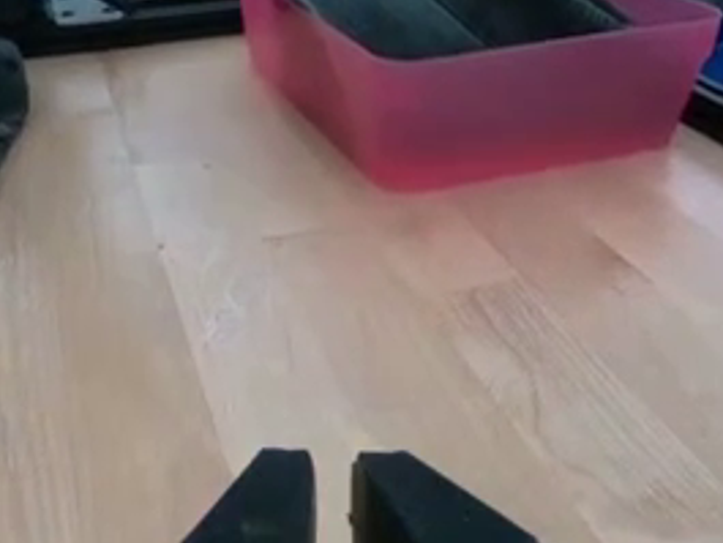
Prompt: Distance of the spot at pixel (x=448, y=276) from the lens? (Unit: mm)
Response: 379 mm.

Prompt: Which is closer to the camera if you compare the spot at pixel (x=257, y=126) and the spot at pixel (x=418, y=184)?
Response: The spot at pixel (x=418, y=184).

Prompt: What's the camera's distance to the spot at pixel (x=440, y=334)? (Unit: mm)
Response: 343 mm.

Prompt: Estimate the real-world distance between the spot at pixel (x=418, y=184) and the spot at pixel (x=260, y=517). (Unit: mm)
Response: 372 mm.

